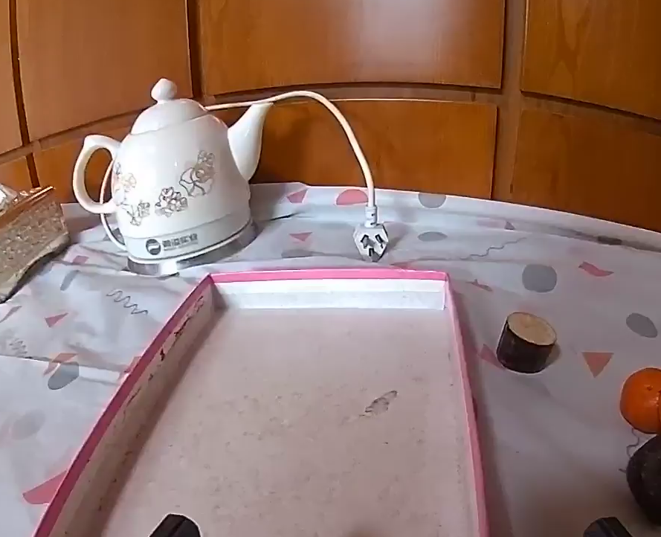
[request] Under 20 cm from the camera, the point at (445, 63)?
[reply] No.
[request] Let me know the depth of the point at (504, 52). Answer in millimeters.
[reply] Approximately 451 mm.
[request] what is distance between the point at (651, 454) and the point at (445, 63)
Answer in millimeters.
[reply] Approximately 444 mm.
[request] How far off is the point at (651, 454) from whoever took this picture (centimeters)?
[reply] Approximately 16.9 cm.
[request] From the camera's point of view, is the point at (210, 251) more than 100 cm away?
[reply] No.
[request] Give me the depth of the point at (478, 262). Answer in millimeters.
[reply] Approximately 395 mm.
